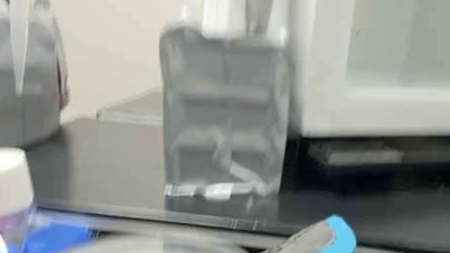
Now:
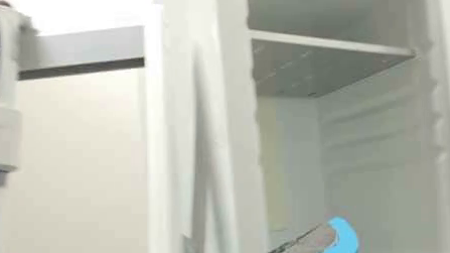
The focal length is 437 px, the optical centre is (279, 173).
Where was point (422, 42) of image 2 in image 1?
out of view
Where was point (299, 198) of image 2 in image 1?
[382, 0]
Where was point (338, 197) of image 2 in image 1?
[431, 7]
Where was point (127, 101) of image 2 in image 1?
out of view
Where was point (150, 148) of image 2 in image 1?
out of view
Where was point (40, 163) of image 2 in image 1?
out of view
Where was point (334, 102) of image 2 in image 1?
out of view
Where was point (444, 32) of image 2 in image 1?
out of view
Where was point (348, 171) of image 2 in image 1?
out of view
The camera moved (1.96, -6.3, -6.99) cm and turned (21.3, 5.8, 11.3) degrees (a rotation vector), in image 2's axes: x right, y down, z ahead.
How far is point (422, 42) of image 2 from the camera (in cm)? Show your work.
In image 1: out of view, so can't triangulate
Depth ≈ 60.4 cm
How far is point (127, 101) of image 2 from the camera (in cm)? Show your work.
In image 1: out of view, so can't triangulate
Depth ≈ 99.1 cm
